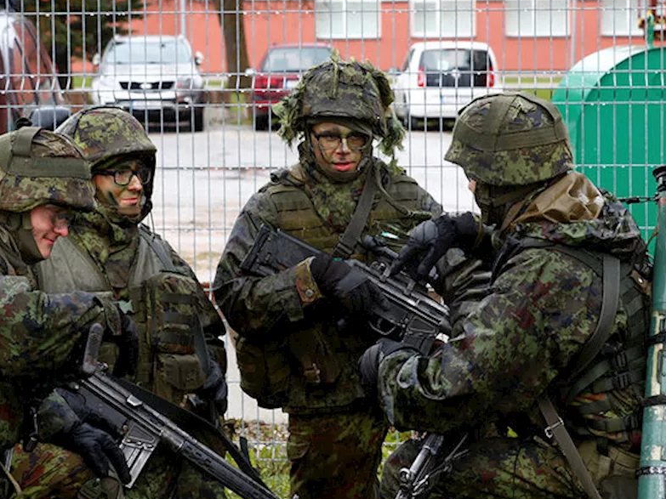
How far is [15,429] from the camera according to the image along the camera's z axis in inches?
346

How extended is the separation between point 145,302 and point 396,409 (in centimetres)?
158

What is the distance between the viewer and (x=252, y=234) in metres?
11.2

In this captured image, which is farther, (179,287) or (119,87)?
(119,87)

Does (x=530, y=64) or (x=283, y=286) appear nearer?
(x=283, y=286)

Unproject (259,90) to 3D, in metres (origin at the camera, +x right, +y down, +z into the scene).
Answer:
(-0.33, -0.71, 12.66)

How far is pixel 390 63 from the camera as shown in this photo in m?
14.4

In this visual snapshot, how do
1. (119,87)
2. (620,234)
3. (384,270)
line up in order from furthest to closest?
(119,87) → (384,270) → (620,234)

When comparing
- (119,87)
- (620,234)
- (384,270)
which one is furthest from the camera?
(119,87)

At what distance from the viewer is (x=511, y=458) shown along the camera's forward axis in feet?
30.2

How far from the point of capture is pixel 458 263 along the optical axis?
35.8 ft

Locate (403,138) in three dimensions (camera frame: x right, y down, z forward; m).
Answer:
(0.30, -0.47, 11.96)

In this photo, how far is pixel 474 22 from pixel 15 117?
238 cm

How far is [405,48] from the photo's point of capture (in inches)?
577

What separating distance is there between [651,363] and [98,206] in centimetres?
249

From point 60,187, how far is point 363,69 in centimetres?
305

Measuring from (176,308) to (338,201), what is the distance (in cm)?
128

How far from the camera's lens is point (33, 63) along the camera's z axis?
14.8m

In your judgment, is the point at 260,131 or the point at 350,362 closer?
the point at 350,362

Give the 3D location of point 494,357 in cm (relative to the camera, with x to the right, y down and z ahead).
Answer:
(49, 33, 862)

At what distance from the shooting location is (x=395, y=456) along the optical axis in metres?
10.0

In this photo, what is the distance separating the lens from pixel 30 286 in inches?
326

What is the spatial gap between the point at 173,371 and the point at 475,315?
1837 millimetres
